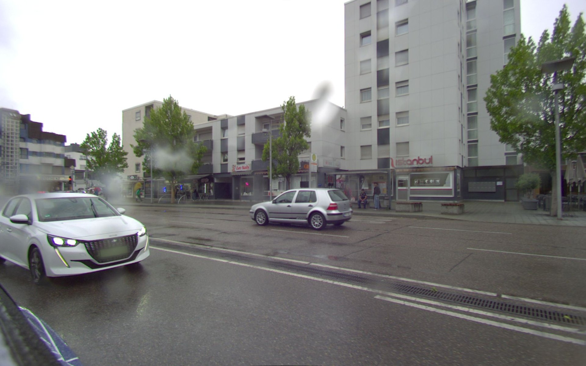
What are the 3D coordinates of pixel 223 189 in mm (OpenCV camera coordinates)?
(-7842, 850, 36691)

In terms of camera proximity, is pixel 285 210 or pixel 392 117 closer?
pixel 285 210

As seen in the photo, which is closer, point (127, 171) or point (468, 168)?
point (468, 168)

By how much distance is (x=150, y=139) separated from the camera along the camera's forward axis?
3137 centimetres

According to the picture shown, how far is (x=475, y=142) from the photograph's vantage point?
3066 cm

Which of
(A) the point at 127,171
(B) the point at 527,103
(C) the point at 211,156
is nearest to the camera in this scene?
(B) the point at 527,103

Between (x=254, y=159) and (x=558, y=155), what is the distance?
2424cm

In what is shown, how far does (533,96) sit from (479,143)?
61.7 feet

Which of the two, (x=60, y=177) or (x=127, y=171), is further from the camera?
(x=60, y=177)

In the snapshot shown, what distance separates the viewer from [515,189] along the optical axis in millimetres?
26429

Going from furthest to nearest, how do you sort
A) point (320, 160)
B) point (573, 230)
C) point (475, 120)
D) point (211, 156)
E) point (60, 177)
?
point (60, 177) > point (211, 156) > point (475, 120) > point (320, 160) > point (573, 230)

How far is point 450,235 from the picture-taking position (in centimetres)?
874

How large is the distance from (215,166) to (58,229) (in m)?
30.4

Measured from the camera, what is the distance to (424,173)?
26.7m

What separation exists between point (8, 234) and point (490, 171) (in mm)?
32052

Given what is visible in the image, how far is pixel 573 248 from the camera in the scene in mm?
6617

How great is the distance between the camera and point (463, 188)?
2860cm

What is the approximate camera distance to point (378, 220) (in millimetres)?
12591

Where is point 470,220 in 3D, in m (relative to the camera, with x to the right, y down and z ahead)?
(7.14, 1.48, 11.94)

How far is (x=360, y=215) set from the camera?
1005 cm

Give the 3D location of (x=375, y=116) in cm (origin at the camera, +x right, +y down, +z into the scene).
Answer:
(840, -610, 2933)

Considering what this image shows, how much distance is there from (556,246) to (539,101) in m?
9.18

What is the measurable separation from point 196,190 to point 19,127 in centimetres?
5962
